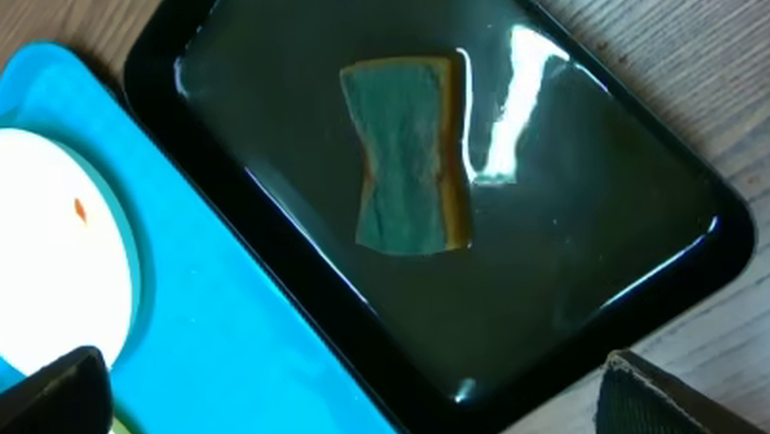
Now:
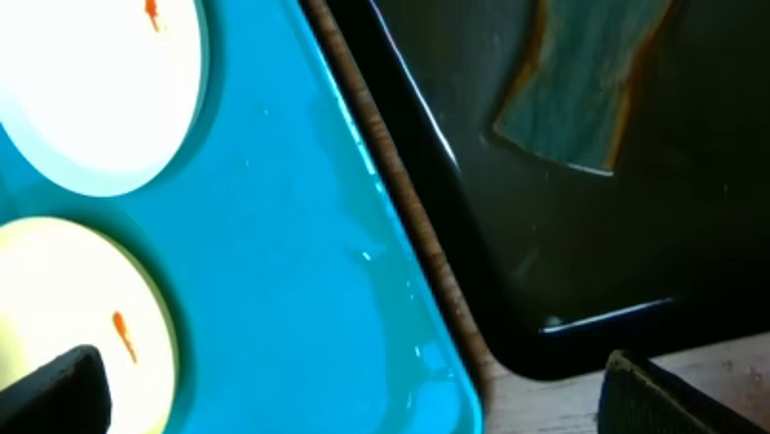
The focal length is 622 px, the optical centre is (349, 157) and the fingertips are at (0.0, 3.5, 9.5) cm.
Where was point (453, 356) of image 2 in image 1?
out of view
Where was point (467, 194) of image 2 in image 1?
[361, 298]
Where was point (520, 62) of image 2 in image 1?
[361, 180]
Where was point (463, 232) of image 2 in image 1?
[369, 331]
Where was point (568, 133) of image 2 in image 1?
[407, 228]
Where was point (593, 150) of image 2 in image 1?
[432, 235]
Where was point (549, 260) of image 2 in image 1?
[446, 334]
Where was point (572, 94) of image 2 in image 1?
[397, 197]
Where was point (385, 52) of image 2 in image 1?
[263, 200]
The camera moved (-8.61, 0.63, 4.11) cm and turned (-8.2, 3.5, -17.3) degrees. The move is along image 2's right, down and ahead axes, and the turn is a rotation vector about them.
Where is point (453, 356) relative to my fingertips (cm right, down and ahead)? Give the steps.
Same point in image 1: out of view, so can't triangulate
Depth by eye: about 32.0 cm
Right of the camera = (x - centre x) * depth / focal length = (453 - 349) * 32.0 / 622 = 5.4 cm
Down from the camera = (y - centre y) * depth / focal length = (356 - 157) * 32.0 / 622 = 10.2 cm
Offset = (right, down, depth) - fingertips = (5.4, 10.2, 32.0) - (0.0, 3.5, 9.5) = (5.4, 6.7, 22.5) cm
If I closed now, would that point be between the fingertips? no
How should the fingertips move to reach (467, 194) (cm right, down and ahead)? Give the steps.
Same point in image 1: (361, 298)
Lens distortion: small
Corrected for the turn = (361, 298) rotated by (8.2, -3.5, 17.3) degrees = (295, 200)
Shift in x = 295 - 467 = -172 px
Pixels from centre = 295 - 349 = -54 px
Depth = (focal length * move right - pixels from centre * move ahead) / shift = (622 * (-8.61) - (-54) * 4.11) / (-172) = (-5355.42 - (-221.94)) / (-172) = -5133.48 / (-172) = 29.8 cm
Right of the camera = (x - centre x) * depth / focal length = (467 - 349) * 29.8 / 622 = 5.7 cm
Down from the camera = (y - centre y) * depth / focal length = (194 - 157) * 29.8 / 622 = 1.8 cm
Offset = (right, down, depth) - fingertips = (5.7, 1.8, 29.8) - (0.0, 3.5, 9.5) = (5.7, -1.7, 20.3) cm
If I closed now, would that point be between the fingertips? no
